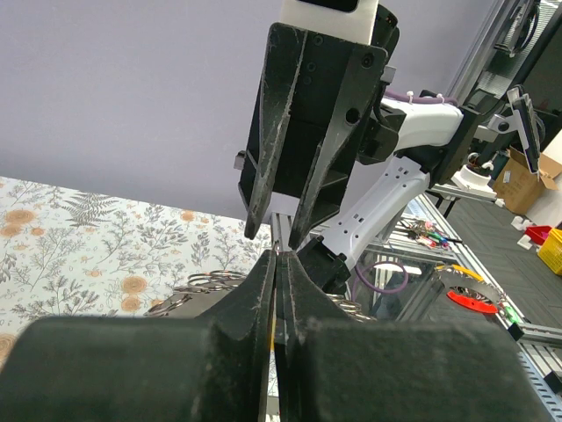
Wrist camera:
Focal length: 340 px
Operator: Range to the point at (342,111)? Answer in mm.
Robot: 189mm
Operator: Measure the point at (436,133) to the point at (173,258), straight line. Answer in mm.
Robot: 488mm
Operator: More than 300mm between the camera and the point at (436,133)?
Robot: yes
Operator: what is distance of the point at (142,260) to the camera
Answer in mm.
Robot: 611mm
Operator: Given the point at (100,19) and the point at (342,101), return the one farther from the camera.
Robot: the point at (100,19)
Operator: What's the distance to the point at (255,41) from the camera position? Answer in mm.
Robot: 641mm
